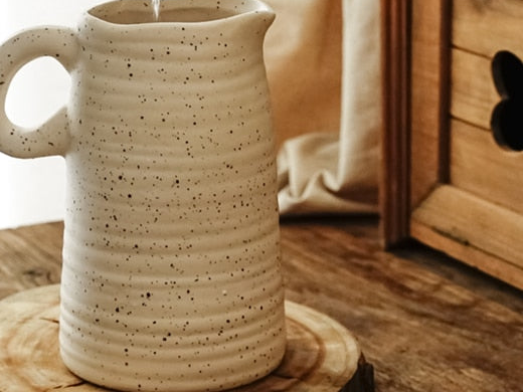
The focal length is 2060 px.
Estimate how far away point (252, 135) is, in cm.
121.3
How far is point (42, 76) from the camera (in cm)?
199.0
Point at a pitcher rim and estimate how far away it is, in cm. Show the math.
Position in the image: (180, 3)
Opposite edges: (85, 13), (271, 7)
Apparent span = √((271 - 85)² + (13 - 7)²) = 186 px
Physical span ≈ 11.4 cm
Distance = focal length · physical span / apparent span = 2060 · 11.4 / 186 = 126.3 cm
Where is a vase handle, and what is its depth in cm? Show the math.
Position in the image: (0, 88)
Opposite edges: (12, 156), (37, 27)
Apparent span = √((37 - 12)² + (156 - 27)²) = 131 px
Physical span ≈ 7.9 cm
Distance = focal length · physical span / apparent span = 2060 · 7.9 / 131 = 124.2 cm
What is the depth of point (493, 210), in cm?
147.4
